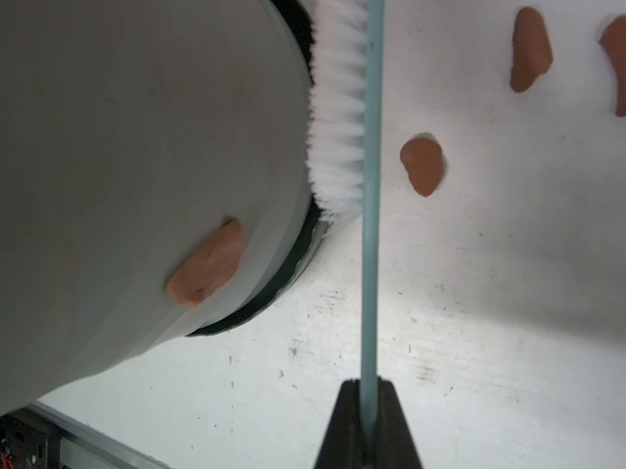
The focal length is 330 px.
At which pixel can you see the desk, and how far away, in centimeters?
[548,325], 13.9 centimeters

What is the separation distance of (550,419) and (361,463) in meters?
0.130

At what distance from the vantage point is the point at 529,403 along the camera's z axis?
14.6 centimetres

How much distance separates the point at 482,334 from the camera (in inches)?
6.06

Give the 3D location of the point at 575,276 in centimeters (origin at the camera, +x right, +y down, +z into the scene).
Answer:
(11.8, 1.8, 13.3)

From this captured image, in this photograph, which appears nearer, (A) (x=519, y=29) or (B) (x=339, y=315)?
(A) (x=519, y=29)

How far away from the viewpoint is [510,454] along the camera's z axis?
5.96 inches

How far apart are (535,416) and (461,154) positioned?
0.121m

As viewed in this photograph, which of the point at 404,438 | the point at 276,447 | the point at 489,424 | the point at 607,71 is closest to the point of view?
the point at 404,438

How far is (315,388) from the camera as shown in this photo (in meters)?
0.202

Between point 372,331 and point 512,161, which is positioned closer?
point 372,331

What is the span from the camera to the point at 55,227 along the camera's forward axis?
8.1 centimetres

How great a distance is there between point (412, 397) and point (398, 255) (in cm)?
7.1

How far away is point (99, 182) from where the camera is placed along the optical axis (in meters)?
0.086

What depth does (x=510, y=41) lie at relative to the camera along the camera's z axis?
14.0 centimetres

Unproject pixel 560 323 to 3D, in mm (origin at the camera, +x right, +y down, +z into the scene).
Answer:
(113, 38, 137)

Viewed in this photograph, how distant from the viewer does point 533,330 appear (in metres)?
0.143

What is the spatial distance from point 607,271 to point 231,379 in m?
0.222

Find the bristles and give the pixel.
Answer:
(340, 100)
